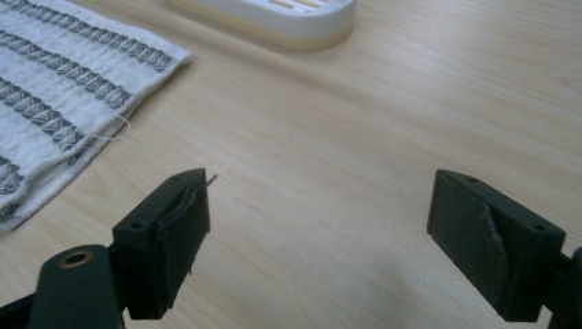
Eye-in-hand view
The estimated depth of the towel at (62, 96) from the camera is 184 millimeters.
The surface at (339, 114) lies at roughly 166 millimeters from the camera.
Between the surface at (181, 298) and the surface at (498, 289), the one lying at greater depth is the surface at (181, 298).
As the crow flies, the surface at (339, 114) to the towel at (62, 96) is 171 millimeters.
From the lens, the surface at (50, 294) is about 51 millimeters away.
